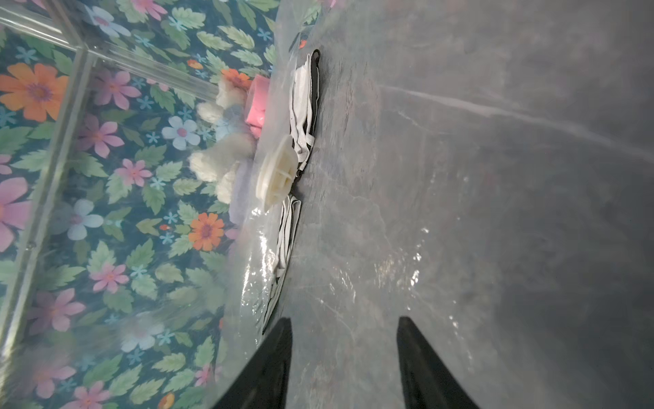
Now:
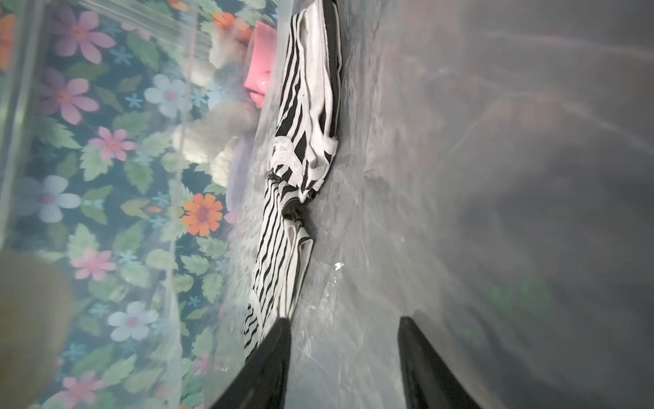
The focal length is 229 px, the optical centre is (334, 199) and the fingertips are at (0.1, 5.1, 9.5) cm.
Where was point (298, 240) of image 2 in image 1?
[291, 202]
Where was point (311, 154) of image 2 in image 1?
[297, 148]
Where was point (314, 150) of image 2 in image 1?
[300, 145]
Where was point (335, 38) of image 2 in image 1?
[316, 83]
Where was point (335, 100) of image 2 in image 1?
[313, 114]
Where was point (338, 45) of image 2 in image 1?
[317, 86]
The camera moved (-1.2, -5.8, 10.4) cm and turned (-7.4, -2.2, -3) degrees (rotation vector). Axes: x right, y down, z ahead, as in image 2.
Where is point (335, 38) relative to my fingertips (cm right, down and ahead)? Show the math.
Match in image 1: (316, 83)
Lens distortion: small
With the camera's turn undone = (316, 83) rotated by (7.4, 2.2, 3) degrees = (331, 43)
Parallax in y = 43 - 38 = 5 px, too small to triangulate
Estimated depth ≈ 20.1 cm
Right of the camera ≈ 0.0 cm
Down from the camera ≈ -13.2 cm
Offset = (right, down, depth) - fingertips = (0.0, -13.2, 20.1) - (0.1, 5.1, 9.5) = (-0.1, -18.3, 10.6) cm
Between the fingers? no
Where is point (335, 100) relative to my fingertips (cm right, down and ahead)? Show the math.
Match in image 1: (313, 114)
Lens distortion: small, but non-square pixels can throw off triangulation
Estimated depth ≈ 19.8 cm
Right of the camera ≈ 0.0 cm
Down from the camera ≈ -8.0 cm
Offset = (right, down, depth) - fingertips = (0.0, -8.0, 19.8) - (0.1, 5.1, 9.5) = (-0.1, -13.1, 10.3) cm
Between the fingers? no
